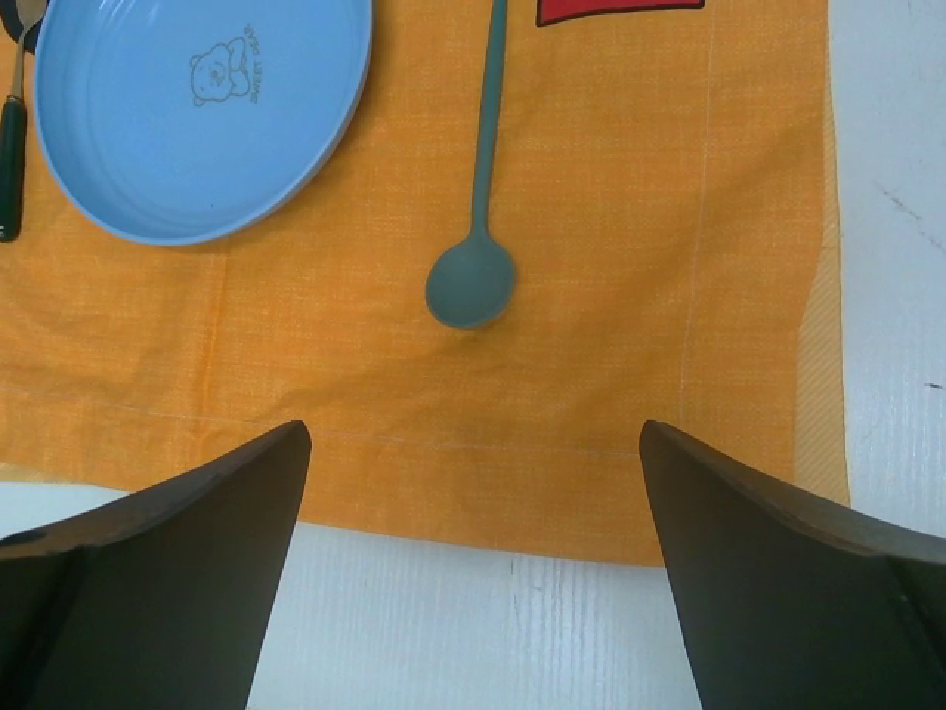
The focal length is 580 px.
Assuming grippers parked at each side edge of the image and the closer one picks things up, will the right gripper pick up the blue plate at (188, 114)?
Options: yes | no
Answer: no
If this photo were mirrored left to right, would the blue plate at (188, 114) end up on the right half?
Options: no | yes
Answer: yes
